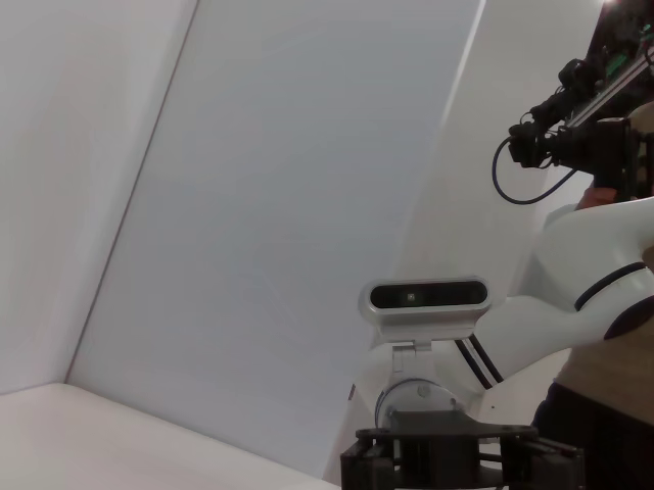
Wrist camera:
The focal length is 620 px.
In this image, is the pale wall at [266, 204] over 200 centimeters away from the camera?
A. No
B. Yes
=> A.
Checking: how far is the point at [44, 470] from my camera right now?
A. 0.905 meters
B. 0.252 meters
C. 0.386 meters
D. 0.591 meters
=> D.
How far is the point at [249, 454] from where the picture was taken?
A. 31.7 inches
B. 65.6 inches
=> A.
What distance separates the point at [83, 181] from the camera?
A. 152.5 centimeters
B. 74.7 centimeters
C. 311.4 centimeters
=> B.
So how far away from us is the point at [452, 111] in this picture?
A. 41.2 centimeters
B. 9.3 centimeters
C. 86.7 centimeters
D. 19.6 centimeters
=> C.
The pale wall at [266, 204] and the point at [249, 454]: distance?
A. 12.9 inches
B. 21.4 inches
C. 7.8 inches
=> A.
